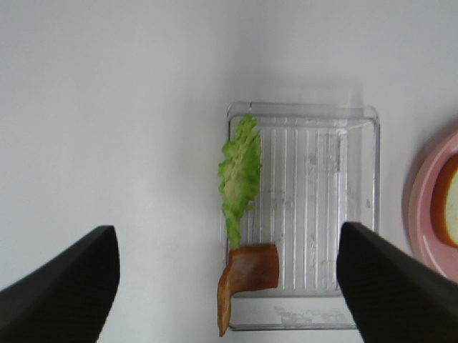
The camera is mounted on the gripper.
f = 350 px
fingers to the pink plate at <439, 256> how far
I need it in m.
0.327 m

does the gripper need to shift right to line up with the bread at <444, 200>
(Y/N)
Y

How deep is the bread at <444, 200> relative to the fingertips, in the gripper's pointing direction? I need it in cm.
20.1 cm

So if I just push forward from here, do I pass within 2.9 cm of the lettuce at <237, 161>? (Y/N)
N

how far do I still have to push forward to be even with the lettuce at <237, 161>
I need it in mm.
175 mm

